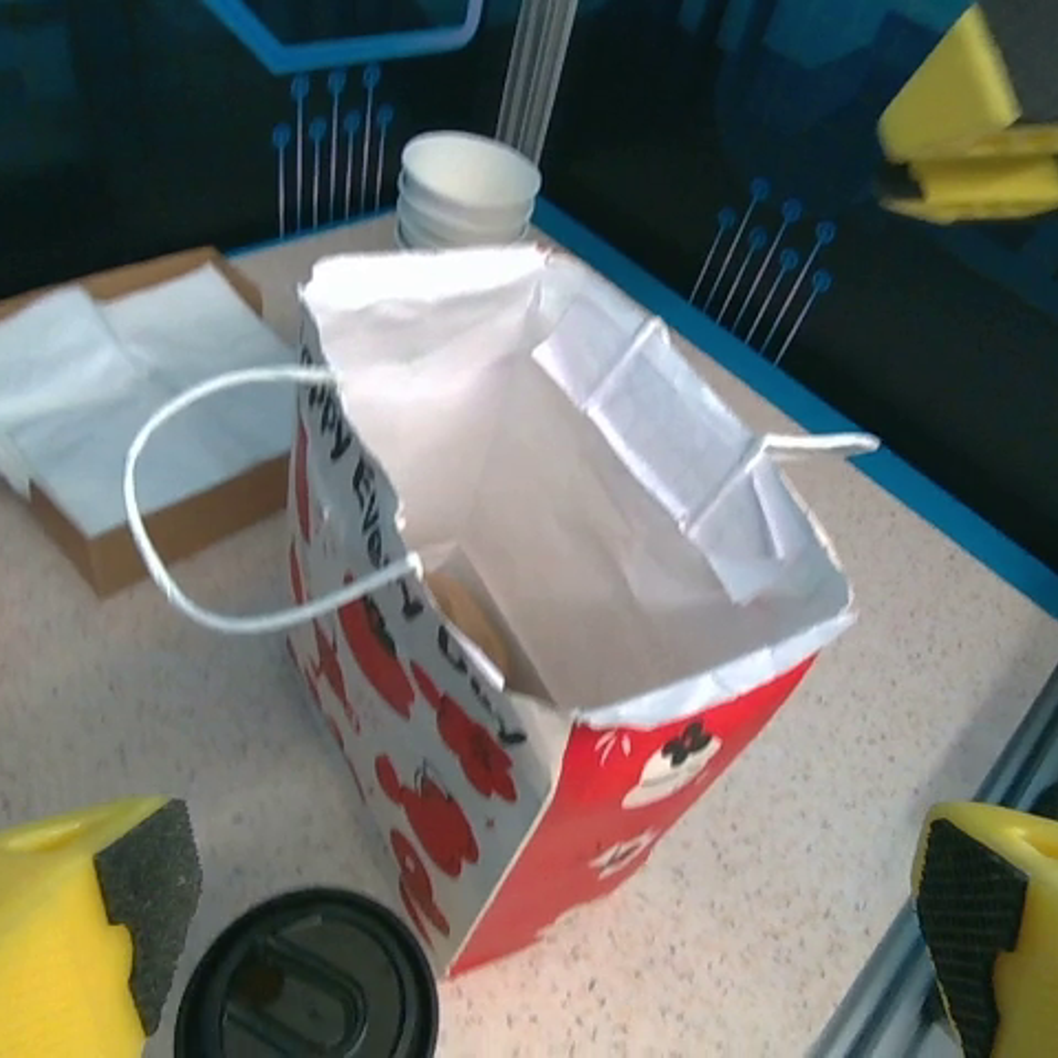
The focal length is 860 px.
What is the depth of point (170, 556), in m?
0.52
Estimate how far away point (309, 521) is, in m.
0.34
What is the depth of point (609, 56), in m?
0.81
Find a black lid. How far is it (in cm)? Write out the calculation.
Location: (307, 984)
Edge pixels: (195, 972), (430, 972)
Span in the image = 430 - 195 = 235 px
True span ~ 8.2 cm
Depth = focal length * true span / span in the image = 860 * 8.2 / 235 = 30.0 cm
